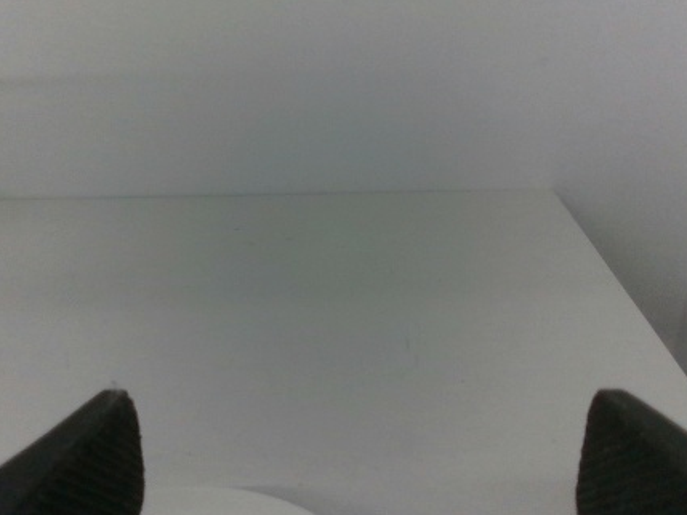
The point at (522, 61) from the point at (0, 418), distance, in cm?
46.1 cm
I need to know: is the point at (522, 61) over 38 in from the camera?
nope
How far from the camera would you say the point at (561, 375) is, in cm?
41.4 cm
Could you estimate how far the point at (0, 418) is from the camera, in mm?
373 mm
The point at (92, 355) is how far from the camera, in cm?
42.5 cm
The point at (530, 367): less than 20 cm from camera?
nope
